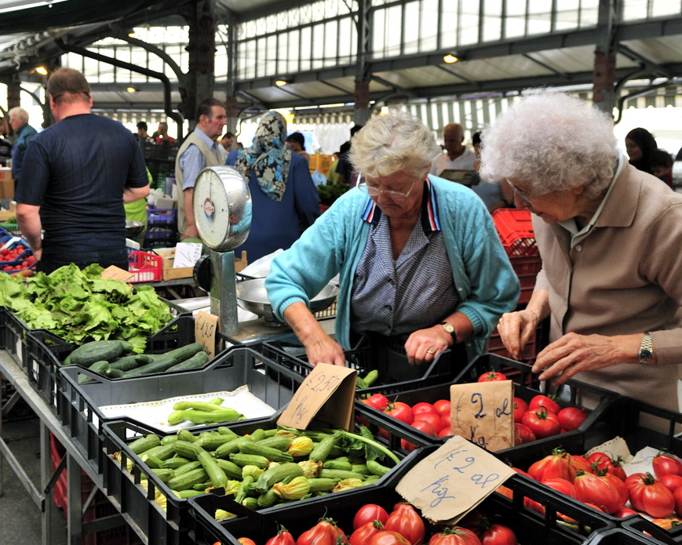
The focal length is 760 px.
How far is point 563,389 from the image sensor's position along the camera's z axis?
2.33 m

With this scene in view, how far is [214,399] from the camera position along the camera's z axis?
2375 millimetres

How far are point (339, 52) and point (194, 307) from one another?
19350 mm

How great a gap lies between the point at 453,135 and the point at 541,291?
21.6 feet

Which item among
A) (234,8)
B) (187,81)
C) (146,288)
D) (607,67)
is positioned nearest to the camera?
(146,288)

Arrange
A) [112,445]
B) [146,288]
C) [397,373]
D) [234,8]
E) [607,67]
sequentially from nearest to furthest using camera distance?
[112,445] → [397,373] → [146,288] → [607,67] → [234,8]

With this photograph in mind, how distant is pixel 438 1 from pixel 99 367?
17816mm

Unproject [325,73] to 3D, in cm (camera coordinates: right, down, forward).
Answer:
(-46, -583, 2216)

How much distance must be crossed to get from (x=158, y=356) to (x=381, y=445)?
45.1 inches

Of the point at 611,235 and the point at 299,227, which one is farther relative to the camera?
the point at 299,227

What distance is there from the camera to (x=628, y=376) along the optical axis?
2.19m

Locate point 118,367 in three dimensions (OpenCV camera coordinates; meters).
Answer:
(-0.76, 0.32, 2.59)

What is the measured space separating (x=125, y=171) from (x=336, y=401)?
2.62 meters

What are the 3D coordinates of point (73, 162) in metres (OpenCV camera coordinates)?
(-1.38, -0.57, 3.88)

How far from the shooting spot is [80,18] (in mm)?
7387

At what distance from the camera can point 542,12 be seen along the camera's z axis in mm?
16170

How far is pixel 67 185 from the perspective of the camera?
12.8ft

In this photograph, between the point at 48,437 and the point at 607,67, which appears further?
the point at 607,67

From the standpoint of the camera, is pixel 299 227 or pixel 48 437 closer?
pixel 48 437

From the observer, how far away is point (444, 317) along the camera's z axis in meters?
2.66

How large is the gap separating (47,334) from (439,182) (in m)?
1.52

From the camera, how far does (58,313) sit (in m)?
3.14

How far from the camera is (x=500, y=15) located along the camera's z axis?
675 inches
